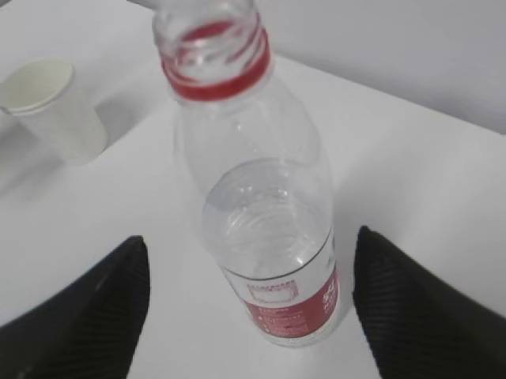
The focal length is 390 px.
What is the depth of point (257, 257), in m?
0.17
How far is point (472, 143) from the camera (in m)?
0.34
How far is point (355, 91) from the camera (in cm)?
39.8
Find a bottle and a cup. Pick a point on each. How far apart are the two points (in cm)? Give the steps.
Bottle: pixel (274, 260), depth ≈ 16.6 cm
Cup: pixel (48, 110), depth ≈ 33.8 cm
Offset across the image ≈ 20.8 cm
Depth offset = 33.8 − 16.6 = 17.2 cm
Total distance = √(offset across the image² + depth offset²) = √(20.8² + 17.2²) = 27.0 cm
